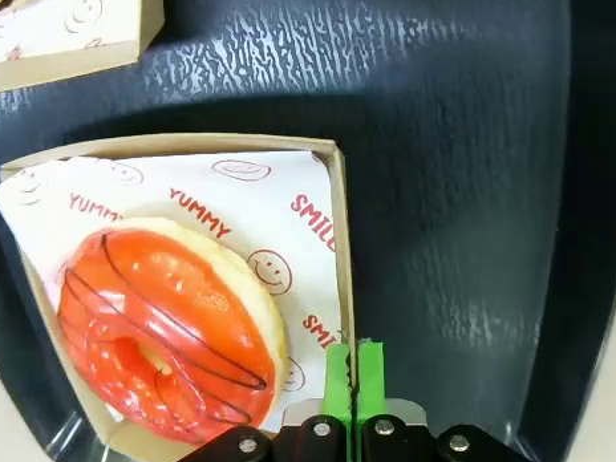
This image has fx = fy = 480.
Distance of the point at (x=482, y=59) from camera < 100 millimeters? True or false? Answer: False.
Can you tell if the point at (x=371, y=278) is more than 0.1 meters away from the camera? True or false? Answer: True.
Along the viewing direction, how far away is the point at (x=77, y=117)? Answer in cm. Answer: Looking through the camera, the point at (x=77, y=117) is about 17.1 centimeters away.
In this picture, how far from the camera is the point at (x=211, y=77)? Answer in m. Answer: The point at (x=211, y=77) has a depth from the camera of 0.158 meters.
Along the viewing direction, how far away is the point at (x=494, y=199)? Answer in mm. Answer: The point at (x=494, y=199) is at a depth of 162 millimeters.
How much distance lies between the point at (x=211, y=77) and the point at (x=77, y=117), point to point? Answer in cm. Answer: The distance separating the point at (x=211, y=77) and the point at (x=77, y=117) is roughly 5.9 centimeters.
